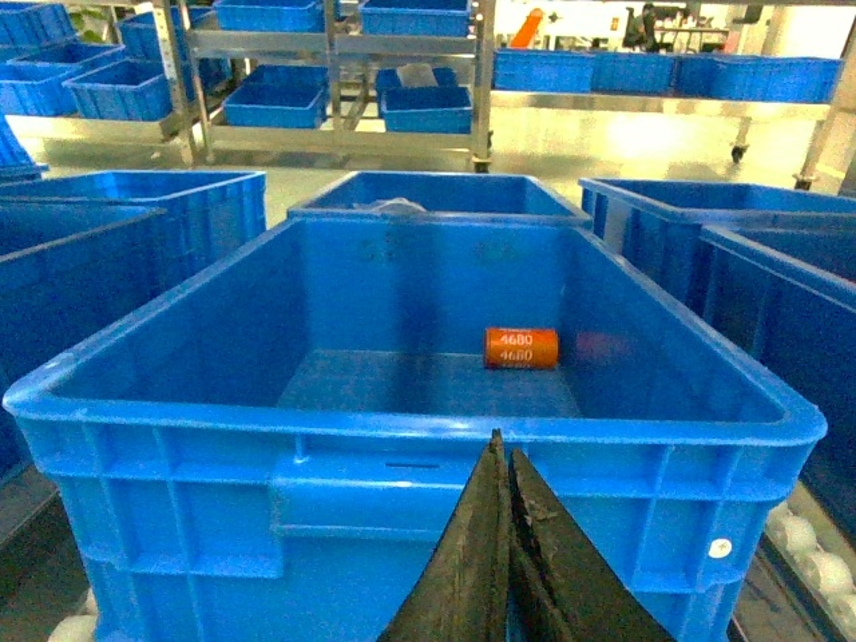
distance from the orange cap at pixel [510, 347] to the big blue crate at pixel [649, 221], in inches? approximately 10.8 in
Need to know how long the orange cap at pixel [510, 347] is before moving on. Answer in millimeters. approximately 80 mm
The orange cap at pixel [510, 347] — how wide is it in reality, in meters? approximately 0.042 m
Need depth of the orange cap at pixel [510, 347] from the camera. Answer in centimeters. approximately 58.2 cm
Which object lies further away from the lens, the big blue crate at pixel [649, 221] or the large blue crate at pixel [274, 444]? the big blue crate
